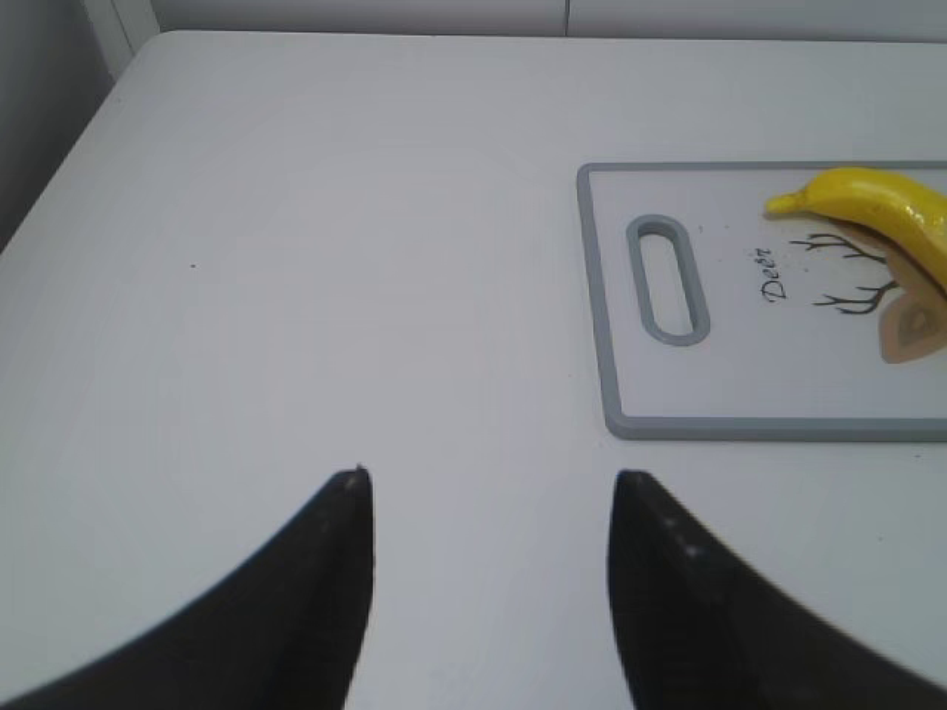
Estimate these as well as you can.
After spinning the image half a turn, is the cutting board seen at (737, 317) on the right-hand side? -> no
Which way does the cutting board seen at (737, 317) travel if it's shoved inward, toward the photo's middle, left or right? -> left
